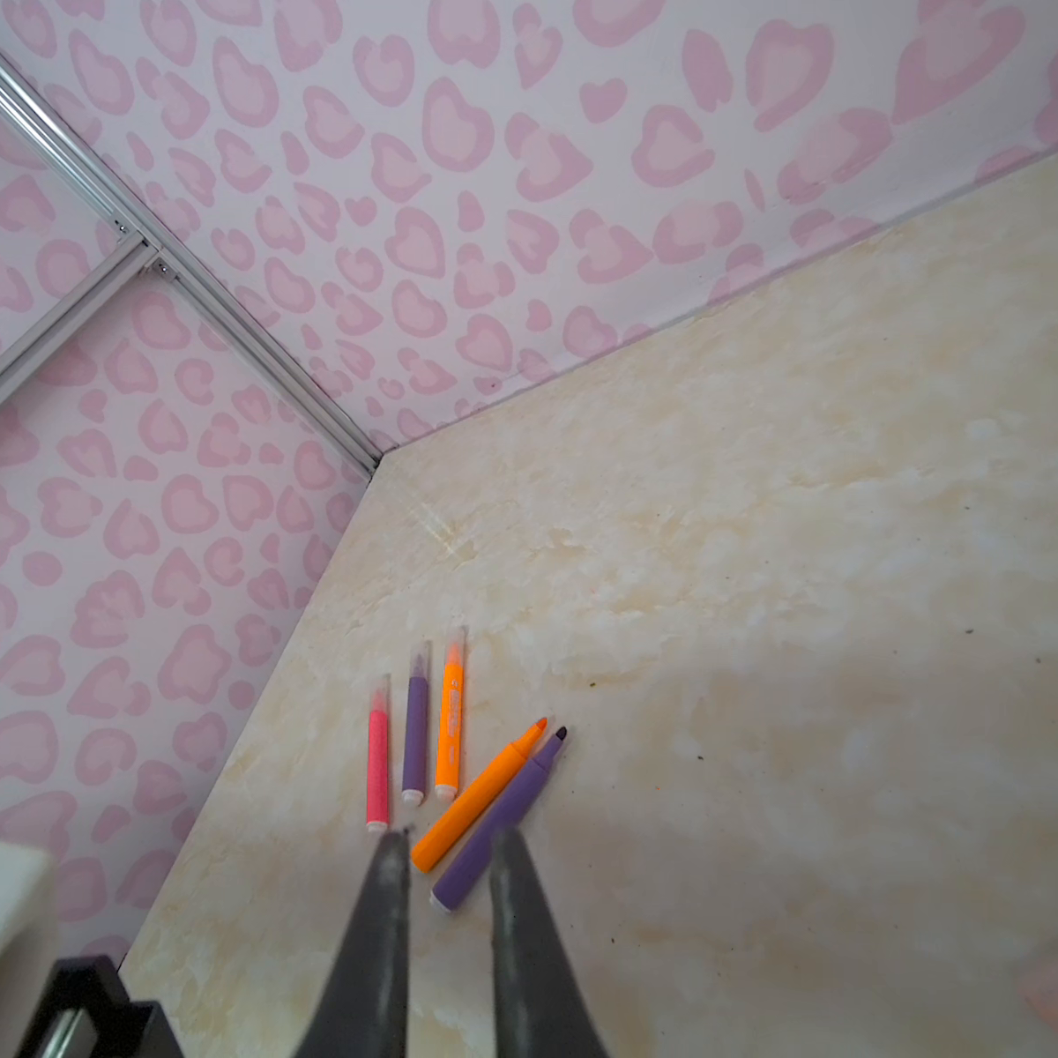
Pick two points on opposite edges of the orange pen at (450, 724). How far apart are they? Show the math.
True size ≈ 13.3 cm
Edges: (447, 801), (454, 632)
Size in pixels = √((454 − 447)² + (801 − 632)²) = 169 px
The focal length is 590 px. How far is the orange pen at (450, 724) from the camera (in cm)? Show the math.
Depth = focal length × true size / size in pixels = 590 × 13.3 / 169 = 46.4 cm
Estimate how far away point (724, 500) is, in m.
0.395
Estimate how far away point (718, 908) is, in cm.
26.2
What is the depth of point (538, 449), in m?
0.593
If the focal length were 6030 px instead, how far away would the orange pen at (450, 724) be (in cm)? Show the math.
Depth = focal length × true size / size in pixels = 6030 × 13.3 / 169 = 474.6 cm
